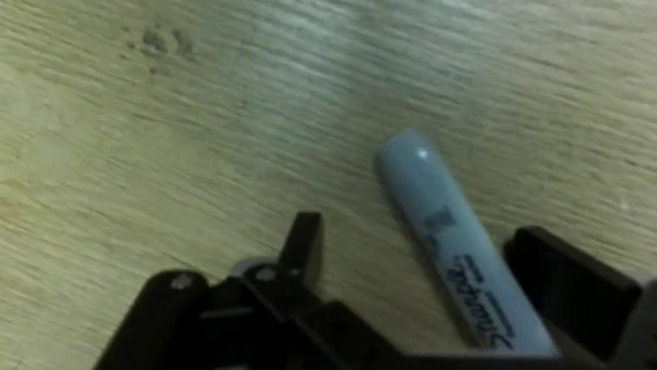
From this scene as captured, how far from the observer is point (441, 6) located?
163mm

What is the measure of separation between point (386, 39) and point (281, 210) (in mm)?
65

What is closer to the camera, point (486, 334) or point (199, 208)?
point (486, 334)

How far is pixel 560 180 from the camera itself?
0.16 m

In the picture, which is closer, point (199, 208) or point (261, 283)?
point (261, 283)

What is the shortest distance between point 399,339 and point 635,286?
7.1 cm

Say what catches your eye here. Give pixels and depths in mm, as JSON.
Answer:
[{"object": "marker", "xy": [468, 246], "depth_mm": 147}]

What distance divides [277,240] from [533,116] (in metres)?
0.09

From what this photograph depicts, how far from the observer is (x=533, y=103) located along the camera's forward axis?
162mm

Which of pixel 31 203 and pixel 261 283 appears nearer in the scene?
pixel 261 283

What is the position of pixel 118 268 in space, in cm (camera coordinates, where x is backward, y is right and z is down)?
(-16.8, -7.1, 2.8)

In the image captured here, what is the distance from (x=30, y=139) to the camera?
170mm

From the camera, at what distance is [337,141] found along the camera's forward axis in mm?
165

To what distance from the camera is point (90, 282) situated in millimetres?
169

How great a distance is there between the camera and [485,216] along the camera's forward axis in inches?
6.40

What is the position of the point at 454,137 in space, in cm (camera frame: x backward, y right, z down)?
(-16.3, 4.0, -1.5)

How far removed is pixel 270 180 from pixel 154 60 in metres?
0.06

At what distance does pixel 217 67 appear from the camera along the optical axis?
0.17 metres
